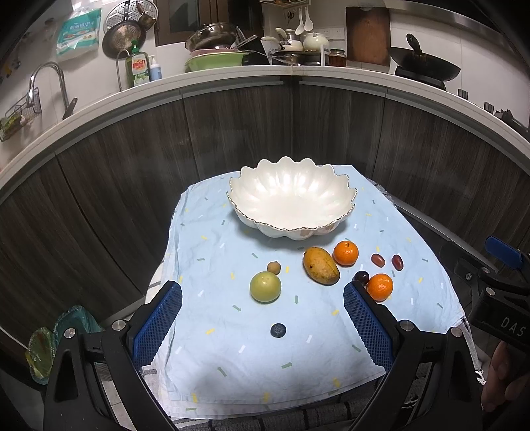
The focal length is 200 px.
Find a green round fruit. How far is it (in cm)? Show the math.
Pixel: (265, 287)
Edge pixels: (249, 287), (281, 287)
Apparent span = 281 − 249 = 32 px
Physical span ≈ 4.7 cm
Distance = focal length × physical span / apparent span = 200 × 4.7 / 32 = 29.4 cm
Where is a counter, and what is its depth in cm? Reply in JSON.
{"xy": [265, 71], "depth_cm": 54.9}
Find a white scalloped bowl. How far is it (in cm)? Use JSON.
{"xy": [291, 186], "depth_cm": 52.6}
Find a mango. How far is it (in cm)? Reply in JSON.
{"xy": [320, 265], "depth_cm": 31.2}
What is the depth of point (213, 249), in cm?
38.7
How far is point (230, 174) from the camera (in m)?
0.62
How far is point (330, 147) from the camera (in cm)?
69.0
